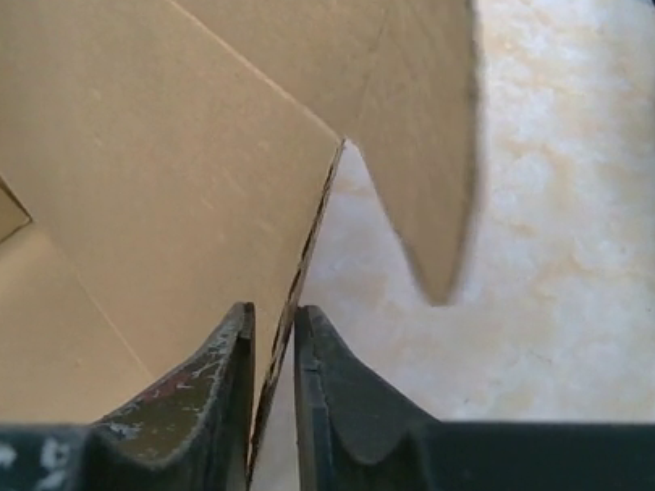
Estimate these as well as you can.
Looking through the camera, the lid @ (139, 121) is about 21 cm away.
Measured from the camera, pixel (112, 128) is 22 cm away.
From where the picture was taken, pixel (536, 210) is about 40 cm away.
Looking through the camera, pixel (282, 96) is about 15 cm away.
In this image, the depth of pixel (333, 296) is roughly 38 cm.
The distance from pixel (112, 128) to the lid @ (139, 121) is 2 cm.
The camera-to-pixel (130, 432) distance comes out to 7 cm.
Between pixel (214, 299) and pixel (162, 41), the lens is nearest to pixel (162, 41).
